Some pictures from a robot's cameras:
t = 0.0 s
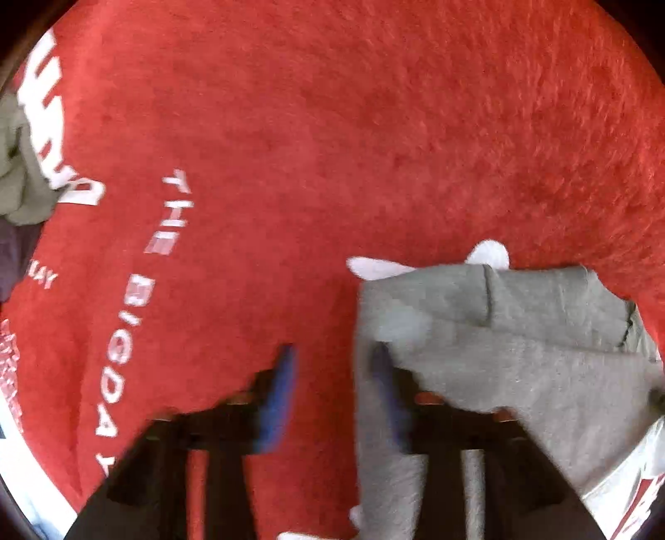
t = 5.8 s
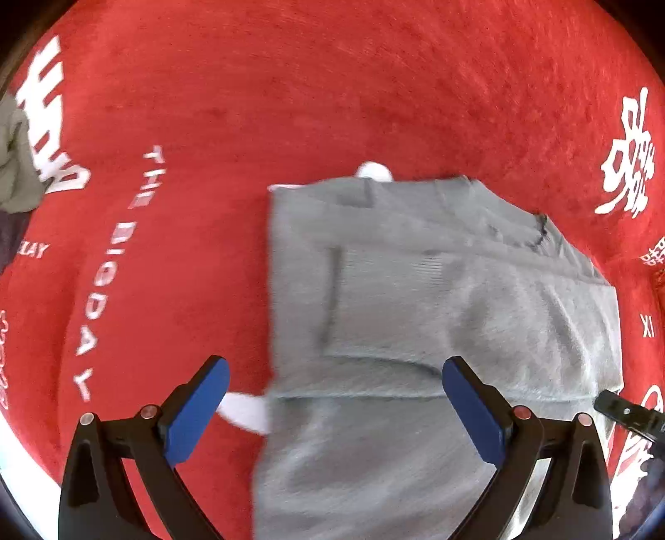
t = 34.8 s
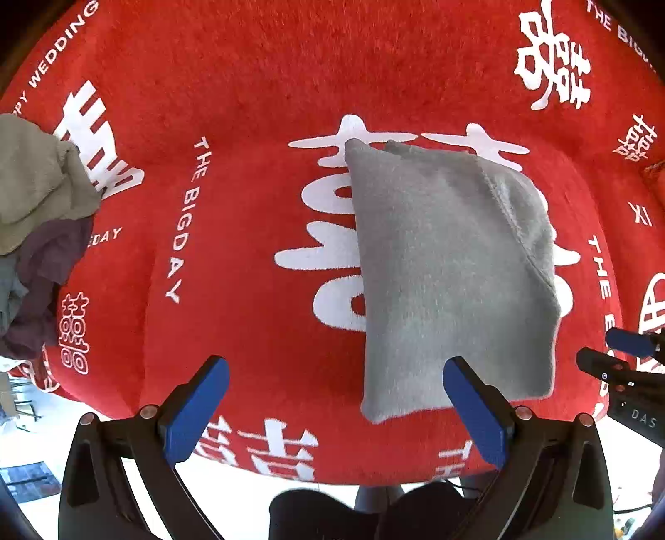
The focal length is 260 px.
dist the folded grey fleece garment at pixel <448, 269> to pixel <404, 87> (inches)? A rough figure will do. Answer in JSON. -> {"answer_in": 10}
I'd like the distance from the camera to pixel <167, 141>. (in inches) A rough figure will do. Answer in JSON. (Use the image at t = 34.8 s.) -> {"answer_in": 13}
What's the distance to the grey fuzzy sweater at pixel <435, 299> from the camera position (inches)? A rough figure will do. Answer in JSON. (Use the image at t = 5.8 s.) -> {"answer_in": 7}
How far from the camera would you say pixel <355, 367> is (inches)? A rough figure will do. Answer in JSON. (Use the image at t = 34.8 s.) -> {"answer_in": 10}
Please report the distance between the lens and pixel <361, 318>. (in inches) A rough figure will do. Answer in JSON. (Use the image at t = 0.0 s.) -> {"answer_in": 6}
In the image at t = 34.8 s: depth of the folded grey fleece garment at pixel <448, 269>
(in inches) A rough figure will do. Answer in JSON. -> {"answer_in": 8}
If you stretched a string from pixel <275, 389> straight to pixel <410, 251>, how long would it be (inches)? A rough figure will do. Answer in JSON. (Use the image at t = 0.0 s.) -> {"answer_in": 5}
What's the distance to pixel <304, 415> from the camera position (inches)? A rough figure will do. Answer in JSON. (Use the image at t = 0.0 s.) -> {"answer_in": 6}
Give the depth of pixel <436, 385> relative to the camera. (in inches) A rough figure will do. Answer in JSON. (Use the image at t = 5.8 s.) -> {"answer_in": 6}
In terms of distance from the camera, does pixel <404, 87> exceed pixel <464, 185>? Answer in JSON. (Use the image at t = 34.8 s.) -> {"answer": true}
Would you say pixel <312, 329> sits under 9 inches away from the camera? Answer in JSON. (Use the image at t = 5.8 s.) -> {"answer": true}
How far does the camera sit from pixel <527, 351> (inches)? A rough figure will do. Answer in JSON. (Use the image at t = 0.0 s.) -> {"answer_in": 5}
